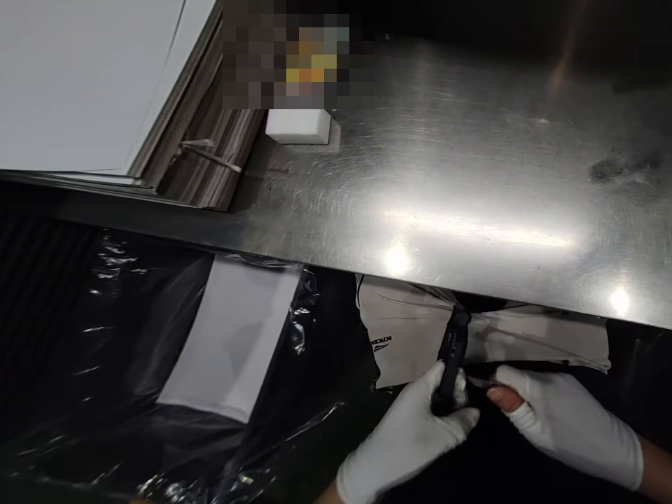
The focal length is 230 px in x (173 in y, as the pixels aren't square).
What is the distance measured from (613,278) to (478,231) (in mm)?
167

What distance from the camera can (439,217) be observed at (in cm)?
24.6

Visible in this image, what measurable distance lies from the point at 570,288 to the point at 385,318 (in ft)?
0.999

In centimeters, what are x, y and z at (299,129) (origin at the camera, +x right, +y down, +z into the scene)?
(-3.7, -18.3, 31.8)

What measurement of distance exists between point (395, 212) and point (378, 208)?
22 millimetres

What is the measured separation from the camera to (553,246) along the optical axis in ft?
0.580

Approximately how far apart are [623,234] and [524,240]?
11.3 cm

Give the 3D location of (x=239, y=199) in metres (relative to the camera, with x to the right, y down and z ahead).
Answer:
(-0.102, -0.084, 0.376)

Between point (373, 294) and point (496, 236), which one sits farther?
point (373, 294)

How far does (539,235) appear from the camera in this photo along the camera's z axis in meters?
0.185

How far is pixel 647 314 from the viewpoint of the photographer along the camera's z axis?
0.121 meters

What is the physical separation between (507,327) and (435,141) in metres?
0.379

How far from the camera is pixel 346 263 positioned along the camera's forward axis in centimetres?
29.9

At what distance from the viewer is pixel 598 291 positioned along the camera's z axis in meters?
0.148

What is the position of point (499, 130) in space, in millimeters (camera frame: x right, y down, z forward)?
(170, -195, 219)

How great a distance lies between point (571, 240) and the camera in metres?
0.167

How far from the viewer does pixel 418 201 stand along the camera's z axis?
26.2 cm

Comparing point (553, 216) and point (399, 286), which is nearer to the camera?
point (553, 216)

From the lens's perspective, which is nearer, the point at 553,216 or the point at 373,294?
the point at 553,216

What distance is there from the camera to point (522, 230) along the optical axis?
196 millimetres

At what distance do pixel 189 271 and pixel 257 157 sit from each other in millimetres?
497
